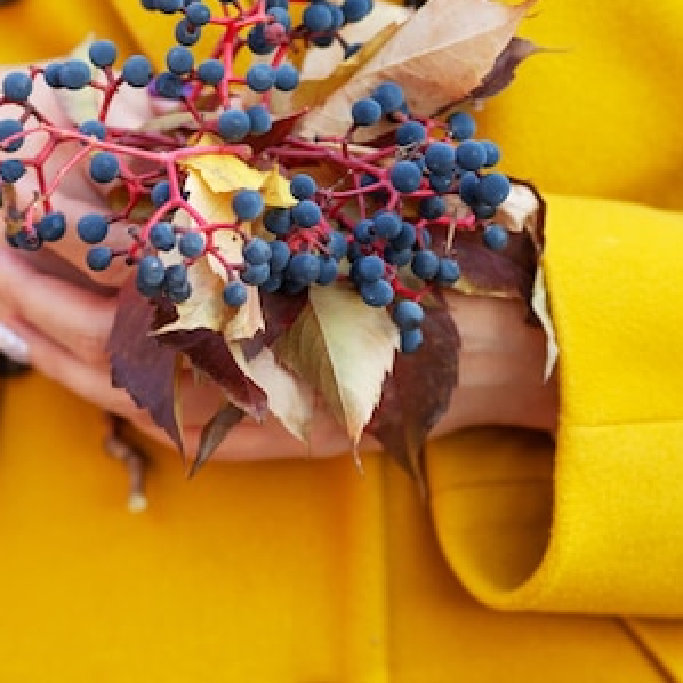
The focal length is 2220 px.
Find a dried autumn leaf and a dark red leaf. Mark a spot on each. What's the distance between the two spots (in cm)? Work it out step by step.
Dried autumn leaf: at (426, 60), depth ≈ 66.3 cm
Dark red leaf: at (419, 394), depth ≈ 68.4 cm
Gap in the image plane ≈ 10.1 cm
Depth gap = 68.4 - 66.3 = 2.1 cm
Straight-line distance = √(gap in the image plane² + depth gap²) = √(10.1² + 2.1²) = 10.3 cm
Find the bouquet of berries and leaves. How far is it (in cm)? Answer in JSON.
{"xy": [279, 183], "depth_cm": 63.0}
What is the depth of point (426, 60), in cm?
66.3
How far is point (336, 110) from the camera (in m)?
0.669
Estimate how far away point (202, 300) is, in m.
0.622
